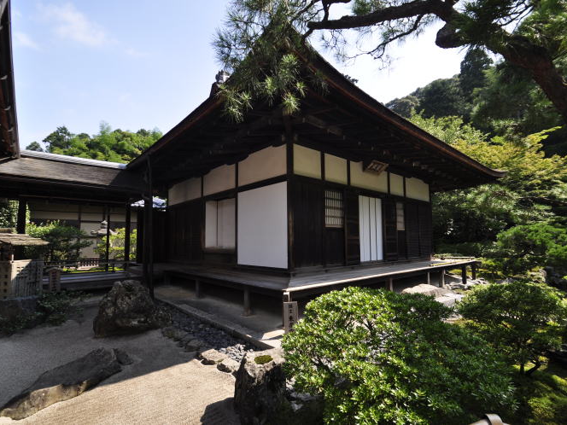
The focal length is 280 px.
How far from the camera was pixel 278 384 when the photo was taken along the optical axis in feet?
8.65

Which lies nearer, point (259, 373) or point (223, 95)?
point (259, 373)

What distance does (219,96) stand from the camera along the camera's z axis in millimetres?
4077

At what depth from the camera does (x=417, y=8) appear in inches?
152

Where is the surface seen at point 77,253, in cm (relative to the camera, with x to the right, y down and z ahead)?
(-778, 156, 1052)

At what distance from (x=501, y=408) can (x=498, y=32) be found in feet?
13.4

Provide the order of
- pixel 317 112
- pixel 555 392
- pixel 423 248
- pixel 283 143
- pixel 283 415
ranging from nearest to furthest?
pixel 283 415
pixel 555 392
pixel 317 112
pixel 283 143
pixel 423 248

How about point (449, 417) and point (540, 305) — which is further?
point (540, 305)

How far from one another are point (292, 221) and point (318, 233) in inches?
35.9

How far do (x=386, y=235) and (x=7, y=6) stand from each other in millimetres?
8298

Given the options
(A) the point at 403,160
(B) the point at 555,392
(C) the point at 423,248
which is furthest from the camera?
(C) the point at 423,248

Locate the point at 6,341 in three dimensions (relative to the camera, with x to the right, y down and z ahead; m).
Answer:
(-4.53, 2.11, 4.58)

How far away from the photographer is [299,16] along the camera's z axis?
3509 mm

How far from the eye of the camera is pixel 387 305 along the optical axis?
266 centimetres

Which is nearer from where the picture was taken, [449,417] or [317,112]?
[449,417]

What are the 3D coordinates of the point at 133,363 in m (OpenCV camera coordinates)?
(-2.06, 2.07, 3.82)

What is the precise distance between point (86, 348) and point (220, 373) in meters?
2.46

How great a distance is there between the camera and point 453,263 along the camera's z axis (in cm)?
876

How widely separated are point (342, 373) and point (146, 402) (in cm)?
221

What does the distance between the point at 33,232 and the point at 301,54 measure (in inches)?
428

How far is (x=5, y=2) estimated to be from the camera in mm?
2050

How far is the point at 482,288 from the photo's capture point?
3871 millimetres

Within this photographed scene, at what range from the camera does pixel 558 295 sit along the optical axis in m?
3.86
